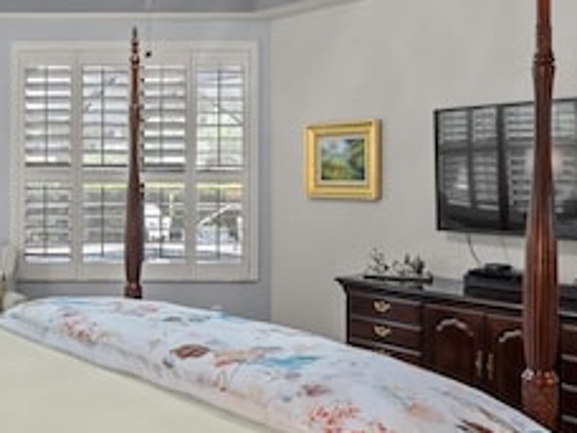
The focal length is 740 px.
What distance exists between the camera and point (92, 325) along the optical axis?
97.1 inches

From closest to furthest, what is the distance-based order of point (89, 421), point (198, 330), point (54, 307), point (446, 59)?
point (89, 421) → point (198, 330) → point (54, 307) → point (446, 59)

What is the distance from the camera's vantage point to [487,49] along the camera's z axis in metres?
4.05

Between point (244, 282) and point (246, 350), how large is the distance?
10.0ft

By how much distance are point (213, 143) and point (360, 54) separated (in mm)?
1210

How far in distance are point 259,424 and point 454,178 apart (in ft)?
8.33

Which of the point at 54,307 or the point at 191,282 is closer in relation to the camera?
the point at 54,307

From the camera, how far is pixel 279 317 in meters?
5.17

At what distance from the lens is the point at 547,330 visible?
2.15m

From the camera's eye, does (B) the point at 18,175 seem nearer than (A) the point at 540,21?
No

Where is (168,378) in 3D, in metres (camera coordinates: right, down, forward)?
(-0.35, 0.46, 2.13)

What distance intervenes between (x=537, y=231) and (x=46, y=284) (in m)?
3.85

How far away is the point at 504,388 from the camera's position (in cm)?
352

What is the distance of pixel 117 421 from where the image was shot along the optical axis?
6.14 feet

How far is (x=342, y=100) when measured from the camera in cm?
475

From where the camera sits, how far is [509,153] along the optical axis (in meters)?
3.84

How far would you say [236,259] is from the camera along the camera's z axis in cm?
518

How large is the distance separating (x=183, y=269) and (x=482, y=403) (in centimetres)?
350

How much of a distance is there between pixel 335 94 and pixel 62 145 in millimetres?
1938

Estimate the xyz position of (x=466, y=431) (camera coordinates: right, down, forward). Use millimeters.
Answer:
(395, 477, 1706)

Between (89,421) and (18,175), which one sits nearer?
(89,421)

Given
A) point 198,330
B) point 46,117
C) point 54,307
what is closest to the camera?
point 198,330

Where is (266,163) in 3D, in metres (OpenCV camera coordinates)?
(-0.16, -0.38, 5.18)
